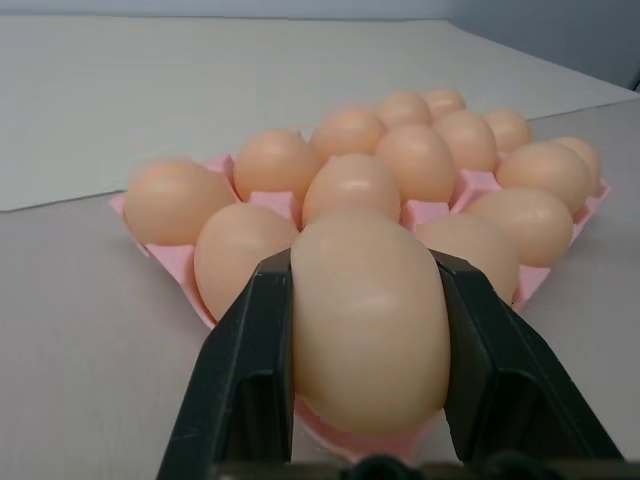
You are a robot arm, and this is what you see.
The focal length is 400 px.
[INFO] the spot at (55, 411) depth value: 11.3 centimeters
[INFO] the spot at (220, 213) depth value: 12.6 centimeters
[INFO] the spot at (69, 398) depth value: 11.6 centimeters
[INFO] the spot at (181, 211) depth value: 13.9 centimeters
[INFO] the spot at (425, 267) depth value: 8.0 centimeters
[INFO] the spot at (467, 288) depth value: 7.5 centimeters
